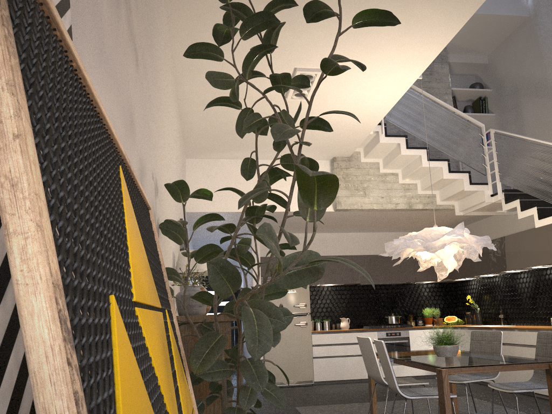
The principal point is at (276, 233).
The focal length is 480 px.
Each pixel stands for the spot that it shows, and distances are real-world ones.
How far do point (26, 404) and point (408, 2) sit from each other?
405 centimetres

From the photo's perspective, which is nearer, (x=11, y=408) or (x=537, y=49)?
(x=11, y=408)

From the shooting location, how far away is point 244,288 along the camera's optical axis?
1.85 m

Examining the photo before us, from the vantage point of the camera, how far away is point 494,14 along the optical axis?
711cm

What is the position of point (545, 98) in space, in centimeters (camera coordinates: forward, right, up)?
(687, 387, 193)

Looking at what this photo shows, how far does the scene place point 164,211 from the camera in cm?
337

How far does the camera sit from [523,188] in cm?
592

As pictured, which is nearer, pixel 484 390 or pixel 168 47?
pixel 168 47

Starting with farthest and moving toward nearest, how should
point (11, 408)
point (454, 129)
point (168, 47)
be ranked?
point (454, 129) → point (168, 47) → point (11, 408)

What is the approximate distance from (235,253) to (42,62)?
2.00 meters

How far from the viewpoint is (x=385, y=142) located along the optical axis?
21.5 feet

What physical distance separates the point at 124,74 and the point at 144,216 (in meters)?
0.55

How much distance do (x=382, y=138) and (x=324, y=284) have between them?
10.5 ft

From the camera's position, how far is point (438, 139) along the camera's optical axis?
21.7 feet

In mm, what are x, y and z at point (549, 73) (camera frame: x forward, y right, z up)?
(6790, 3884, 2279)

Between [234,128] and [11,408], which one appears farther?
[234,128]

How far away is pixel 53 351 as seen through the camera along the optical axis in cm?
36

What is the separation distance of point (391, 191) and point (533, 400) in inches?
134

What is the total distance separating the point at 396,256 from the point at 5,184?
199 inches

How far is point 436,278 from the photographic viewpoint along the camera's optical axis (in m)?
9.02

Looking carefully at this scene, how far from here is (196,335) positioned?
2.44 m

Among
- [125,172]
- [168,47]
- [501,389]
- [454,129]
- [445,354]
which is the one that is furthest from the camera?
[454,129]

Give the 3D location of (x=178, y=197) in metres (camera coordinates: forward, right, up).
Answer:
(2.87, -0.59, 0.21)
